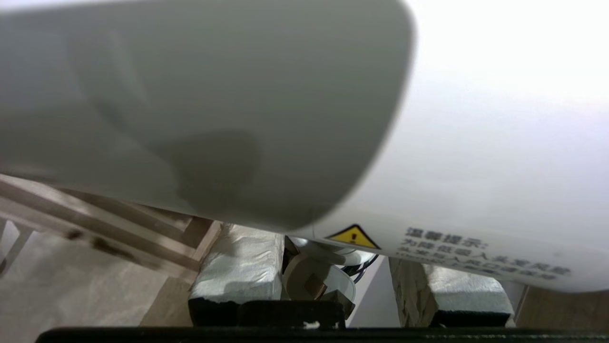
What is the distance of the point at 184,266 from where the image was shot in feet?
1.594
